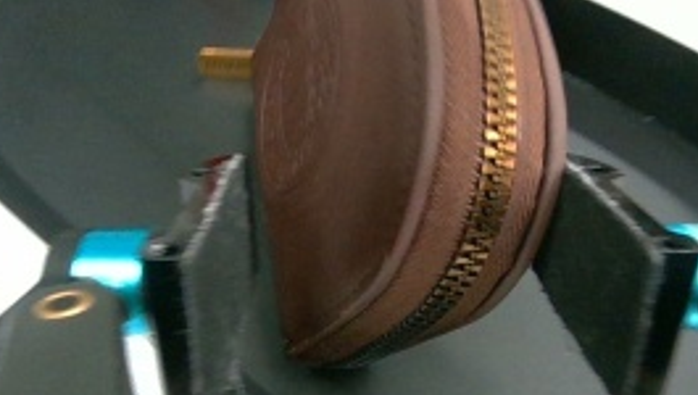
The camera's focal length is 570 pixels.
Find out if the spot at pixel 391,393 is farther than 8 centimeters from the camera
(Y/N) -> Y
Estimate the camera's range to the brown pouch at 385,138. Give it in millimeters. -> Maybe 89 millimeters.
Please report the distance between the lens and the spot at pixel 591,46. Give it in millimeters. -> I'd say 181 millimeters.
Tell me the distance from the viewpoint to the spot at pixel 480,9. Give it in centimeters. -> Approximately 8 centimeters.
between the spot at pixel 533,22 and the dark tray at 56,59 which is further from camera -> The dark tray at 56,59 is further.
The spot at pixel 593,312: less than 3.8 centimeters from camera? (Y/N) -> N
